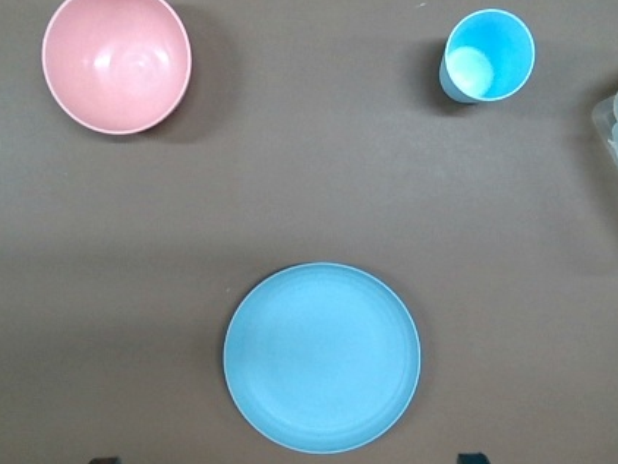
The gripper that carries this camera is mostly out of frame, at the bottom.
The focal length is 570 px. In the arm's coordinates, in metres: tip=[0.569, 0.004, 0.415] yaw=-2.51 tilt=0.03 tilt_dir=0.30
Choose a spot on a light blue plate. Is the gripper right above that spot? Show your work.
Light blue plate: pixel (321, 356)
Spot straight below the gripper: (326, 272)
Offset right in the picture ≈ -0.007 m
Offset up in the picture ≈ -0.087 m
Picture right, in the arm's axes = (cos(yaw), sin(yaw)) = (cos(-2.51), sin(-2.51)) = (-0.807, -0.590)
Picture up, in the arm's axes = (-sin(yaw), cos(yaw)) = (0.590, -0.807)
Move = offset right · picture right + offset up · picture up = -0.007 · (-0.807, -0.590) + (-0.087) · (0.590, -0.807) = (-0.046, 0.074) m
Goal = tip + move = (0.569, 0.004) + (-0.046, 0.074) = (0.523, 0.078) m
Distance to move = √((-0.046)² + 0.074²) = 0.087 m
Lined up (within 0.02 m)? 0.087 ≥ 0.02, so no
